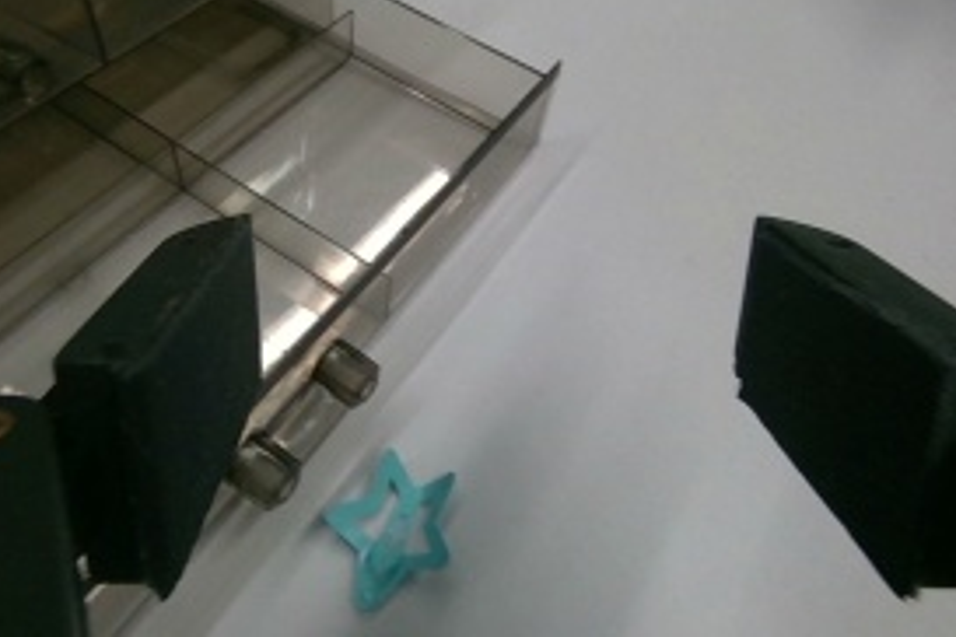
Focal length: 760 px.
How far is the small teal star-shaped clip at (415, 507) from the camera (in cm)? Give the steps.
Actual size ≈ 2.4 cm
Endpoints: (351, 552), (452, 482)
Apparent size = sqrt((452 - 351)^2 + (552 - 482)^2) = 123 px
Distance = focal length * actual size / apparent size = 760 * 2.4 / 123 = 14.8 cm
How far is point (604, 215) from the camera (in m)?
0.21
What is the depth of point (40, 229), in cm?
18.9
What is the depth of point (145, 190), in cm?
20.0
